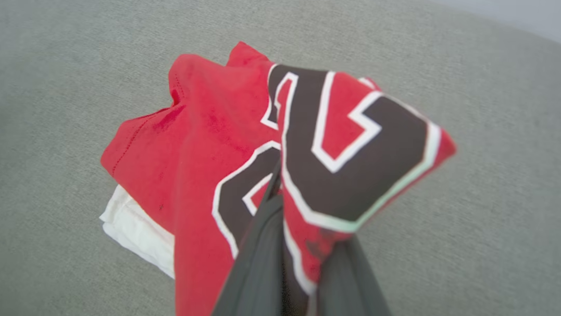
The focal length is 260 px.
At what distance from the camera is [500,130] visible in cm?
21.7

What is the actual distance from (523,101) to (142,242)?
14.21 inches

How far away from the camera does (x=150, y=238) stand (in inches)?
7.42

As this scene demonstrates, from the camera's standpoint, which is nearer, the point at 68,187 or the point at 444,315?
the point at 444,315

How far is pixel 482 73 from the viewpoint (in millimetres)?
242

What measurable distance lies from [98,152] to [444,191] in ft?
0.991

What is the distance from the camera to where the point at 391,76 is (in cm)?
24.2

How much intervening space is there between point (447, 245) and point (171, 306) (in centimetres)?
21.3

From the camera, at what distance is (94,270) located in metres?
0.210

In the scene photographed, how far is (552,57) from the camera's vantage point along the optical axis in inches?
10.08

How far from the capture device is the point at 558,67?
250 mm

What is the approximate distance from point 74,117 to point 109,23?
12.4 centimetres

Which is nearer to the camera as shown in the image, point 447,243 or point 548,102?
point 447,243

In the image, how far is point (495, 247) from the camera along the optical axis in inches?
7.27

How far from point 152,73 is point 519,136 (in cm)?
35.8

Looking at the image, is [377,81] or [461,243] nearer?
[461,243]

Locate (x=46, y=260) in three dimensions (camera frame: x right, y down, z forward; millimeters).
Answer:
(-194, 85, 217)

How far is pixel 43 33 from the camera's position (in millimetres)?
297

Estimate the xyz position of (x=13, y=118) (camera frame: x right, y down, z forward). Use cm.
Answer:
(-27.0, -4.0, 26.0)

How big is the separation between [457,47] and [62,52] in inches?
17.19

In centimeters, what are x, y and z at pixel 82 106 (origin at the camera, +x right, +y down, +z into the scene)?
(-19.3, -5.0, 25.3)
